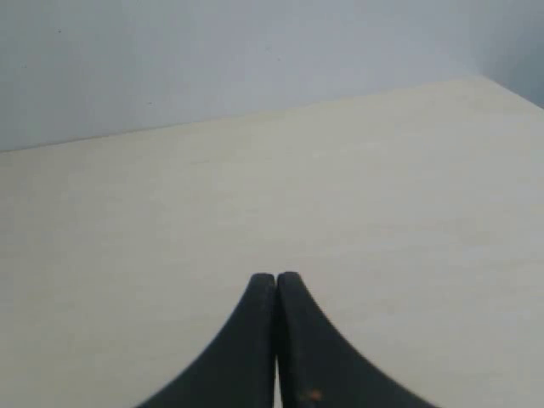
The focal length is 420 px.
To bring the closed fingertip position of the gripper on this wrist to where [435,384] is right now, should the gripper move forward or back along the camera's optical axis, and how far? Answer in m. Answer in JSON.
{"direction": "forward", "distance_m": 0.154}

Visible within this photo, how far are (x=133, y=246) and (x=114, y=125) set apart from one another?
31.0cm

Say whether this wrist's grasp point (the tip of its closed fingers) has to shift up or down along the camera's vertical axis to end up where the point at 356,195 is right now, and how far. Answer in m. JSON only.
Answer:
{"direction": "up", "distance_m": 0.025}

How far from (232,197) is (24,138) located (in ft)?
1.309

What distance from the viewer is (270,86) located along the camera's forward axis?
66.7 cm

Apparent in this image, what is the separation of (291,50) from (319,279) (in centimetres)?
39.8

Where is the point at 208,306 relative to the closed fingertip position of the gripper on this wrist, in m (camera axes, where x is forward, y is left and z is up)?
(0.232, 0.053, -0.066)

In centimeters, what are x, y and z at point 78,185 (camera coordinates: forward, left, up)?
(55.2, 25.1, 0.3)

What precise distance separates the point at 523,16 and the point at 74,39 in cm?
67.0

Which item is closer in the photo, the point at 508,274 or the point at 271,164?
the point at 508,274

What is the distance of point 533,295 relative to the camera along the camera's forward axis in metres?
0.324

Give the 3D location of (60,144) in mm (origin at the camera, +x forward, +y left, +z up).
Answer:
(673, 334, 70)

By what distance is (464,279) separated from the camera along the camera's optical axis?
1.134 feet

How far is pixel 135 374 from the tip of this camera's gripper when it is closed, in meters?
0.235

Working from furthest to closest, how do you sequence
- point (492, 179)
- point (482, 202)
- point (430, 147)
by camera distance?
point (430, 147), point (492, 179), point (482, 202)

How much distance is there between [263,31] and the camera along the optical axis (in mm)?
617

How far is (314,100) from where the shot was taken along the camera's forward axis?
0.690m

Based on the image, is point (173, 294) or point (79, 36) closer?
point (173, 294)

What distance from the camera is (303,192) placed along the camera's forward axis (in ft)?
1.572

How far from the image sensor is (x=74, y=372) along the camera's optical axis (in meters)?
0.314

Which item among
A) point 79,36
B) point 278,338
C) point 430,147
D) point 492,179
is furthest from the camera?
point 79,36

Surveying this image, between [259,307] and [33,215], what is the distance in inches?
19.40

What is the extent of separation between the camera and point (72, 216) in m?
0.491

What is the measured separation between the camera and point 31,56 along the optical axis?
1.970 ft

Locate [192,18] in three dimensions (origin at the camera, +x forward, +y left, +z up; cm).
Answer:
(59.5, 11.0, 23.9)

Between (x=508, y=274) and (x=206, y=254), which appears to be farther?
(x=206, y=254)

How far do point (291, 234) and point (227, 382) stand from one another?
35.2 cm
